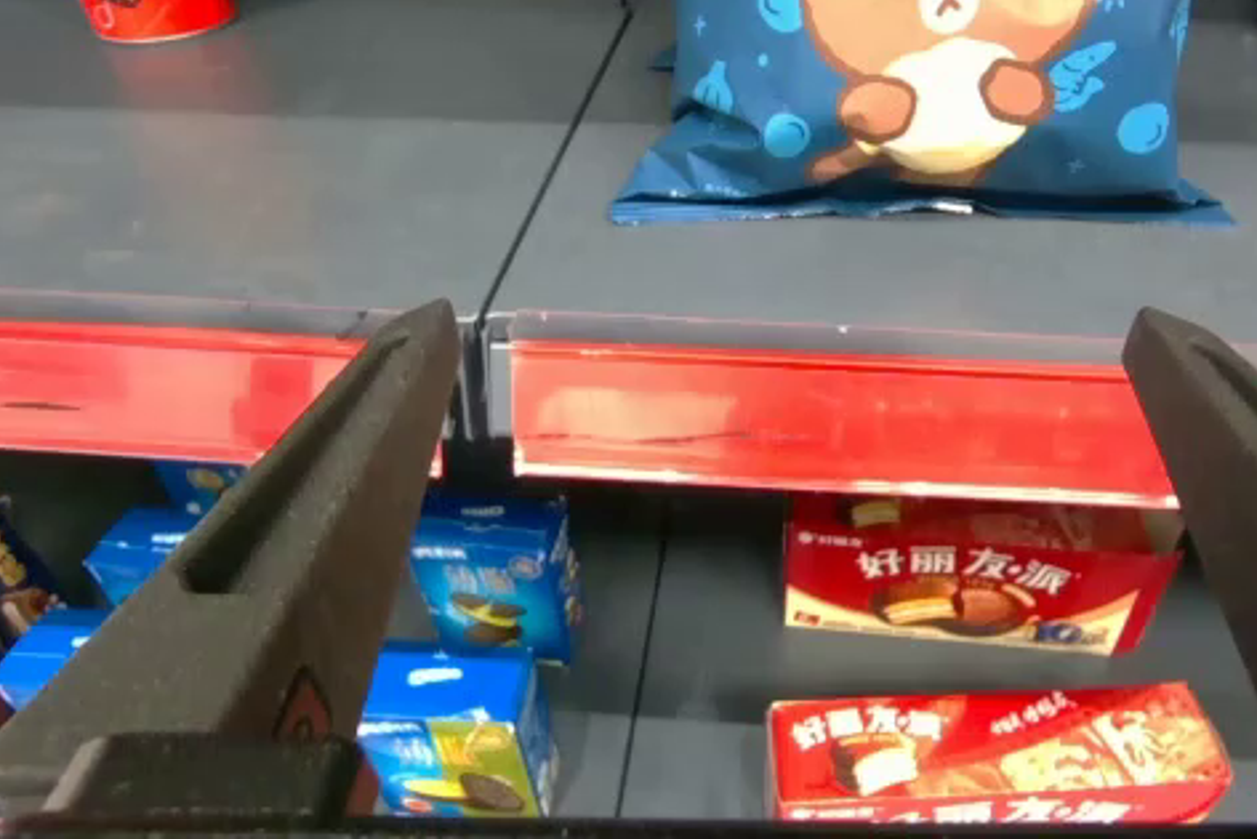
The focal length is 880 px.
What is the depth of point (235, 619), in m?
0.07
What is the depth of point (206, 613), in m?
0.07
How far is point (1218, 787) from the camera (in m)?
0.48
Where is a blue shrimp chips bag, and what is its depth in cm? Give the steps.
Pixel: (914, 41)
Opposite edges: (677, 51), (1181, 51)
Apparent size = 1181 - 677 = 504 px
Physical size ~ 17.0 cm
Depth = focal length * physical size / apparent size = 880 * 17.0 / 504 = 29.7 cm
